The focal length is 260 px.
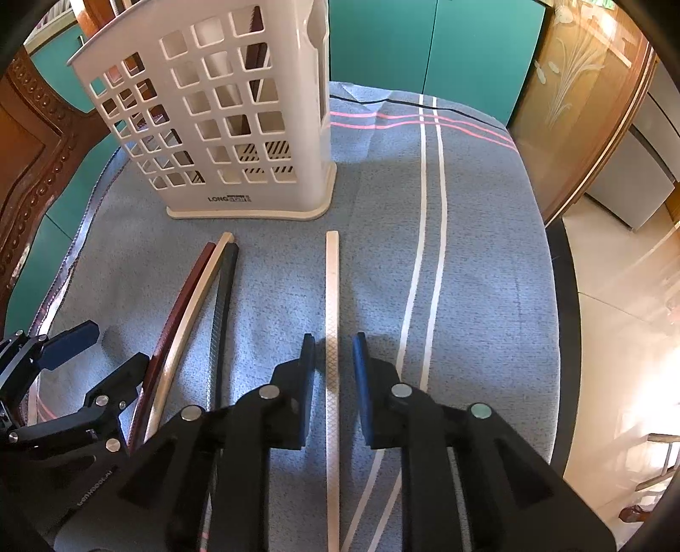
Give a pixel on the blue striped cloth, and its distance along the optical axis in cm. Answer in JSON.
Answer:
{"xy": [468, 254], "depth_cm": 14.7}

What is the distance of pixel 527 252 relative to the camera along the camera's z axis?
0.467 feet

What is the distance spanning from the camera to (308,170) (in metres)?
0.144

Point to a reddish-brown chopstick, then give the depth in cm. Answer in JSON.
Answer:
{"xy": [187, 293], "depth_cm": 14.1}

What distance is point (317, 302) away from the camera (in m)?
0.142

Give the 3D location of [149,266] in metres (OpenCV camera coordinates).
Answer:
(-0.134, -0.006, 0.154)

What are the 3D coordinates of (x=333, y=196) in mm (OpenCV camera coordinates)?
(-2, -54, 174)

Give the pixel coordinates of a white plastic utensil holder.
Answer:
(238, 127)

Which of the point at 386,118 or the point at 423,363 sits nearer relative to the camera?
the point at 423,363

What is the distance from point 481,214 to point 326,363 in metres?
0.140

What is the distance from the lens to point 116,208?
0.177 metres

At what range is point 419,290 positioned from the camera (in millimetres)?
141

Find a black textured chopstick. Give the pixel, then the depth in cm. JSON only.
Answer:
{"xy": [223, 297], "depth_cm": 14.0}

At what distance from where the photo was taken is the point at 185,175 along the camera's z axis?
15.0 centimetres

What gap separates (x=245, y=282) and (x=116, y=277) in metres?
0.117

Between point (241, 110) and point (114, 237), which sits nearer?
point (241, 110)

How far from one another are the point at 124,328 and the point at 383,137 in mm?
249

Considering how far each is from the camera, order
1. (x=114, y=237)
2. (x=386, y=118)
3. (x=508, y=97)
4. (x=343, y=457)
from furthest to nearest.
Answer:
(x=508, y=97) > (x=386, y=118) > (x=114, y=237) > (x=343, y=457)

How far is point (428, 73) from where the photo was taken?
813 millimetres

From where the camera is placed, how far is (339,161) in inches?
7.49

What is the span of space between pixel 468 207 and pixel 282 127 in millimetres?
131
